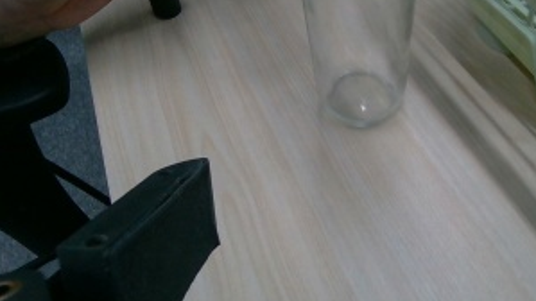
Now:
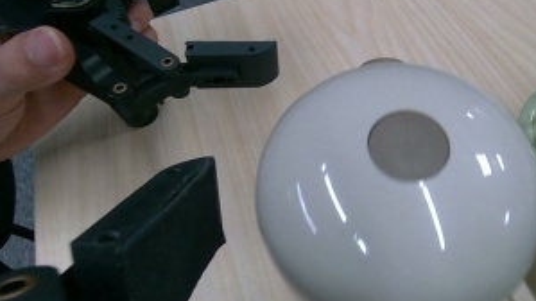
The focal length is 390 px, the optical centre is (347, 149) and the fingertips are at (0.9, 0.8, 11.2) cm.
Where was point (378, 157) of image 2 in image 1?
out of view
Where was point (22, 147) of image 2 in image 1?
[82, 17]
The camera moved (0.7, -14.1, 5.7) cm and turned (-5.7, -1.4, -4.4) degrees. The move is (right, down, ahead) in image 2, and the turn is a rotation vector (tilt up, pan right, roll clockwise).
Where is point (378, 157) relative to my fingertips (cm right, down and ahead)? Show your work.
Same point in image 1: out of view, so can't triangulate
Estimated depth ≈ 9.1 cm
Right of the camera = (x − centre x) × depth / focal length = (378 − 347) × 9.1 / 390 = 0.7 cm
Down from the camera = (y − centre y) × depth / focal length = (157 − 149) × 9.1 / 390 = 0.2 cm
From the fingertips = (right, down, depth) − fingertips = (0.7, 0.2, 9.1) − (0.9, 0.8, 11.2) = (-0.2, -0.6, -2.1) cm
Between the fingers? maybe
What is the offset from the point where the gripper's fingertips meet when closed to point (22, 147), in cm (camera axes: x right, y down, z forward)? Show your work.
Same point in image 1: (82, 17)
Lens distortion: small
Without the rotation = (82, 17) rotated by (5.7, 1.4, 4.4) degrees = (98, -46)
Disparity in y = -46 − 147 = -193 px
Pixels from centre = -46 − 149 = -195 px
Depth = (focal length × move down − pixels from centre × move ahead) / disparity = (390 × (-14.1) − (-195) × 5.7) / (-193) = (-5499 − (-1111.5)) / (-193) = -4387.5 / (-193) = 22.7 cm
Right of the camera ≈ -19.2 cm
Down from the camera ≈ -0.1 cm
From the fingertips = (right, down, depth) − fingertips = (-19.2, -0.1, 22.7) − (0.9, 0.8, 11.2) = (-20.1, -0.9, 11.5) cm
Between the fingers? no
